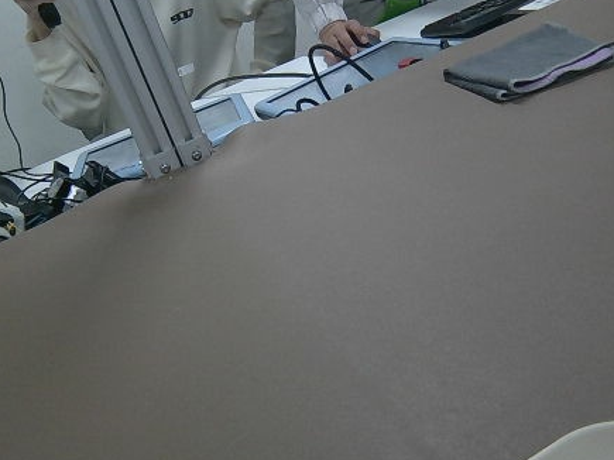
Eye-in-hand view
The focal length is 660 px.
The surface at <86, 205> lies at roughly 25.4 in from the camera.
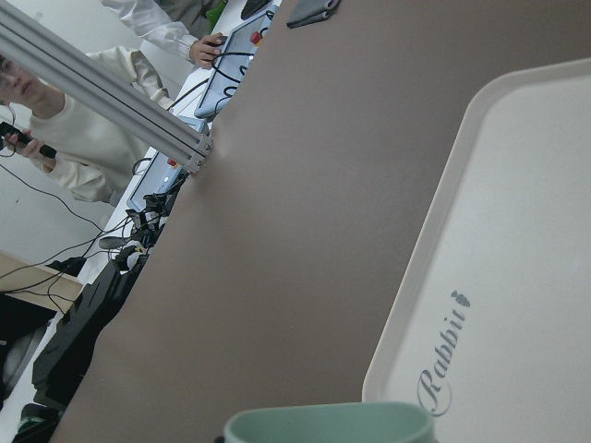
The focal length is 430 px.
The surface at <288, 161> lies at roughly 22.4 in from the camera.
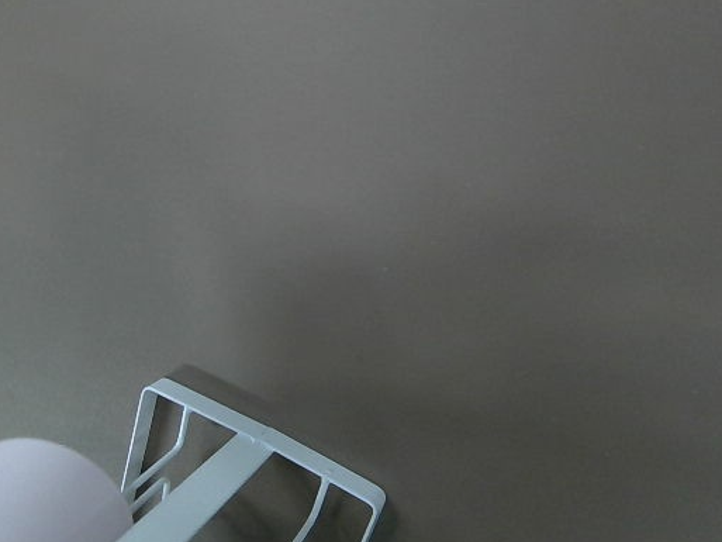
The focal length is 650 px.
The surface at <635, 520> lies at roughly 10.8 in from the camera.
